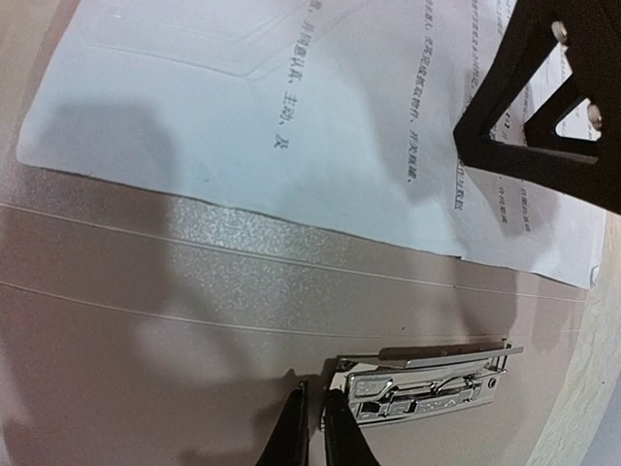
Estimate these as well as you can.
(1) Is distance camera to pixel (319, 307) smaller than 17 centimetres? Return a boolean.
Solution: true
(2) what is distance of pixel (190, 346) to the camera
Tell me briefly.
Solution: Estimated at 8.3 centimetres.
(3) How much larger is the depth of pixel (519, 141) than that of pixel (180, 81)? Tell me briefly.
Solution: 5.3 centimetres.
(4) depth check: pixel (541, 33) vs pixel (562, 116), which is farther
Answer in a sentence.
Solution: It's pixel (562, 116).
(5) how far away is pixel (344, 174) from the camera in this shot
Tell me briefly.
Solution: Maybe 9.5 centimetres.
